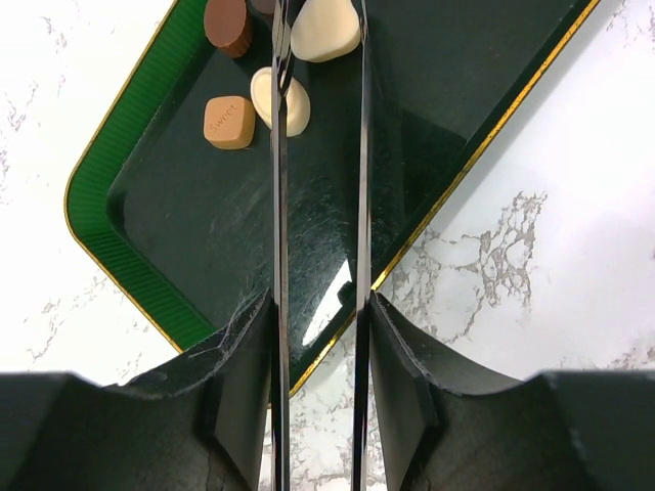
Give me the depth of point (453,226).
It's 18.3 cm away.

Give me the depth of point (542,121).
It's 17.4 cm away.

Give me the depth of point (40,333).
It's 26.4 cm away.

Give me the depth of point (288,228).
It's 20.9 cm away.

